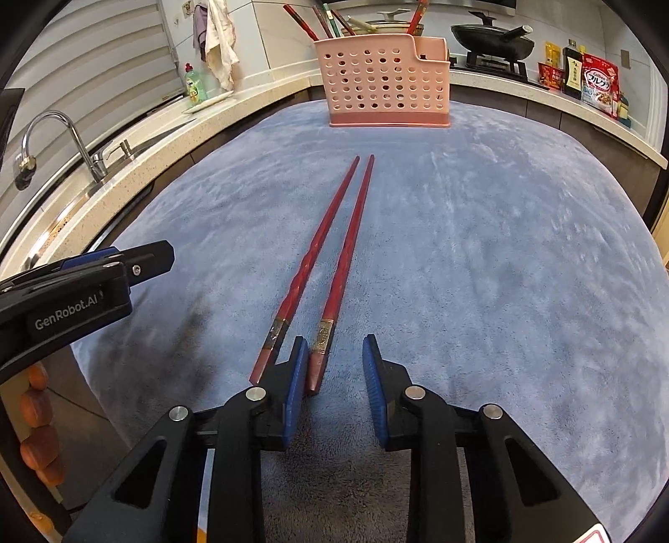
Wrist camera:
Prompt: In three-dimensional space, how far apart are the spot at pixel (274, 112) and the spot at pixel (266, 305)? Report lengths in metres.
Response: Approximately 0.633 metres.

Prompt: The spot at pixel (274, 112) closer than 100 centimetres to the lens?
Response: Yes

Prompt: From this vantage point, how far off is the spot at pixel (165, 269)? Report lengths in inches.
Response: I'd say 5.0 inches.

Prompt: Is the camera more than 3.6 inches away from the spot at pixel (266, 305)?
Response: Yes

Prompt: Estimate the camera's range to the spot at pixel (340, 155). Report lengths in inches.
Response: It's 10.6 inches away.

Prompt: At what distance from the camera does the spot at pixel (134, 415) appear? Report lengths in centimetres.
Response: It's 11.3 centimetres away.

